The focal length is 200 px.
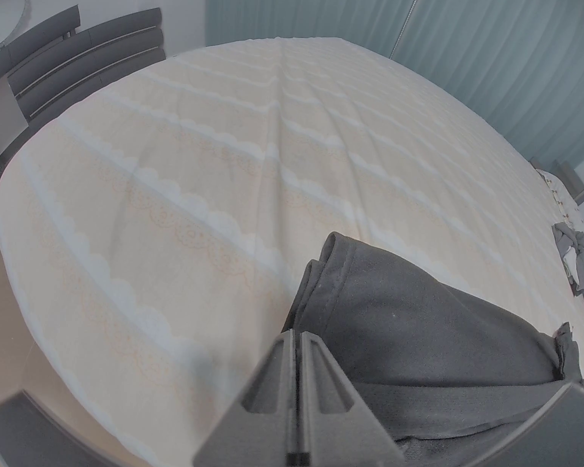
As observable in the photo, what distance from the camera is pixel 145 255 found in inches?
4.32

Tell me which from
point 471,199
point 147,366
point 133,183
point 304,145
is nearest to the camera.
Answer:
point 147,366

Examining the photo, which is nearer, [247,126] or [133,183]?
[133,183]

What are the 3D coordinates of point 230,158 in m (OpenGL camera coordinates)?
(-0.054, 0.066, -0.164)

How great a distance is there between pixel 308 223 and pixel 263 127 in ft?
0.413

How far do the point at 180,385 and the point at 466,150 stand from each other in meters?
0.553

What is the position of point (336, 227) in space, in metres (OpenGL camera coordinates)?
(0.034, 0.005, -0.148)

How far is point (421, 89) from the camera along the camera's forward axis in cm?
52.1

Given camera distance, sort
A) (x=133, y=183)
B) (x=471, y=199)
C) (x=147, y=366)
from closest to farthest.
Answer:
(x=147, y=366) < (x=133, y=183) < (x=471, y=199)

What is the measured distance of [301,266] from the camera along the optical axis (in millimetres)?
128

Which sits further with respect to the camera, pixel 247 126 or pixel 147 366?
pixel 247 126

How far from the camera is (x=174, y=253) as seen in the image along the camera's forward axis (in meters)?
0.115

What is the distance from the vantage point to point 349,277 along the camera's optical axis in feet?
0.384

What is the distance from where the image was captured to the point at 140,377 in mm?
77

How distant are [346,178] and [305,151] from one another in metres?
0.049

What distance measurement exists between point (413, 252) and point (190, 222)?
178 millimetres

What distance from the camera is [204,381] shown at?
0.279 feet

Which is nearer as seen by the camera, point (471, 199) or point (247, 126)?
point (247, 126)

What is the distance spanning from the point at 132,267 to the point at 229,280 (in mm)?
65

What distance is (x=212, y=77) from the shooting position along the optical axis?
256 millimetres

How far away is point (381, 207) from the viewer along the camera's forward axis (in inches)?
6.71

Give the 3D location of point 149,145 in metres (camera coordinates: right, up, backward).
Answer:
(-0.140, 0.086, -0.158)

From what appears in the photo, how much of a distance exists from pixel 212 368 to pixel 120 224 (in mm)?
116
